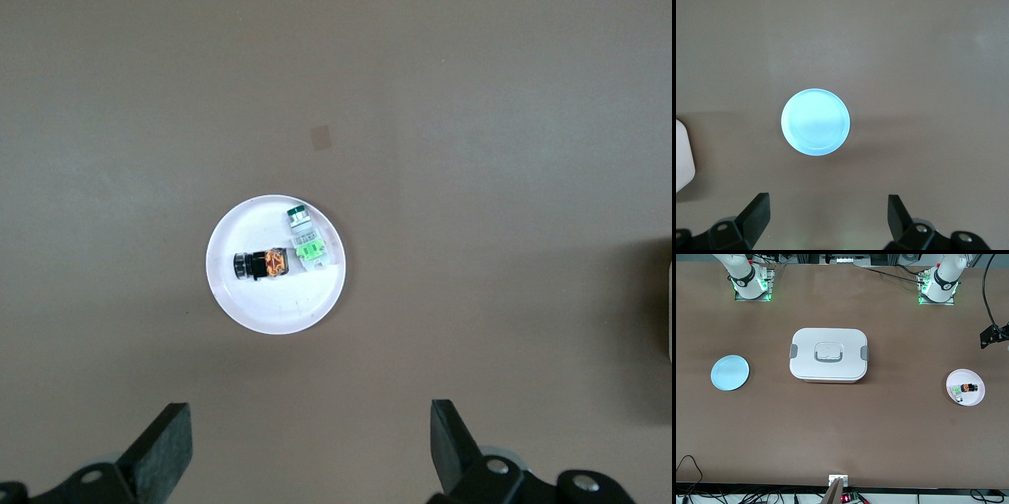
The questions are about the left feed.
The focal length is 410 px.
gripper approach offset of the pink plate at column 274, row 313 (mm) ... 388
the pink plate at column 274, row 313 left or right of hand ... left
